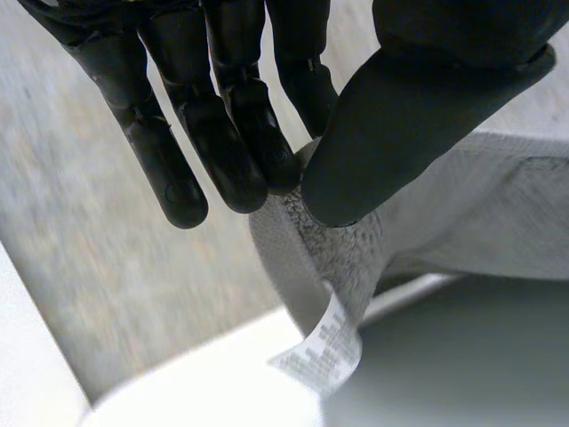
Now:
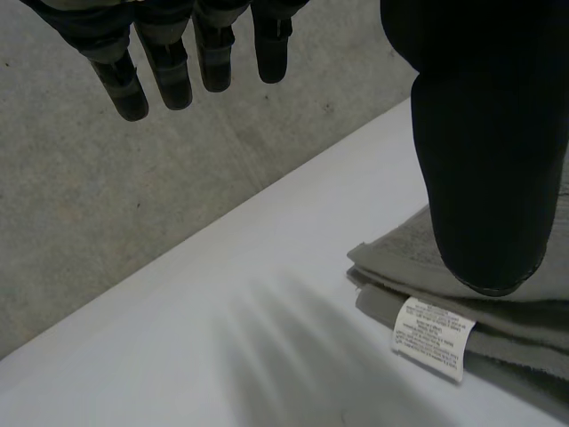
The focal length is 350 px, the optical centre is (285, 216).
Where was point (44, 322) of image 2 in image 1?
[159, 358]
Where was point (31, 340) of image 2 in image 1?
[144, 374]
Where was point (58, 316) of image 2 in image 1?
[172, 354]
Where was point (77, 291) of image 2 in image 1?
[195, 331]
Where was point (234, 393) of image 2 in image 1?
out of view
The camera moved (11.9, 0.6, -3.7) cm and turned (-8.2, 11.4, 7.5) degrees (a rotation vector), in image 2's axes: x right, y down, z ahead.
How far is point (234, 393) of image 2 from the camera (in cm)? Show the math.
Same point in image 1: out of view, so can't triangulate
Estimated depth: about 29.7 cm
